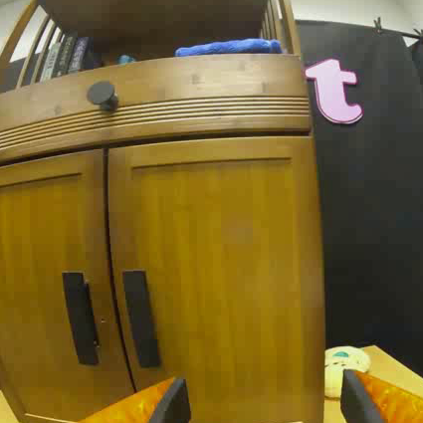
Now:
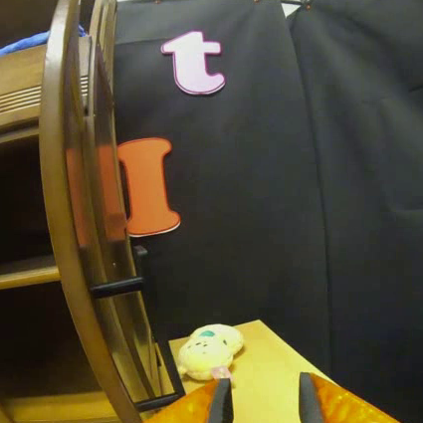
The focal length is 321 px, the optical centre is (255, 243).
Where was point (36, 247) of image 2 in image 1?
hidden
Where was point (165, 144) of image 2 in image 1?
hidden
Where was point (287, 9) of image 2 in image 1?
[407, 42]
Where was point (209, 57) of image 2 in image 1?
[347, 86]
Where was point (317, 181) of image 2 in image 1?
out of view
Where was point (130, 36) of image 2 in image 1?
hidden
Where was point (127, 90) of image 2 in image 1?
hidden
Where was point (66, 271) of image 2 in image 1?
moved
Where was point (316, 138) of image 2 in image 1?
out of view
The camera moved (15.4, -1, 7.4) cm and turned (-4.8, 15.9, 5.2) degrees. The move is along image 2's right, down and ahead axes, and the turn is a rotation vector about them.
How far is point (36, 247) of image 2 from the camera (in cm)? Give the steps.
Match in image 1: hidden, so can't triangulate
Estimated depth ≈ 70.3 cm
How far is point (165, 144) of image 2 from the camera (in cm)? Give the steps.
Match in image 1: hidden, so can't triangulate
Estimated depth ≈ 96.8 cm
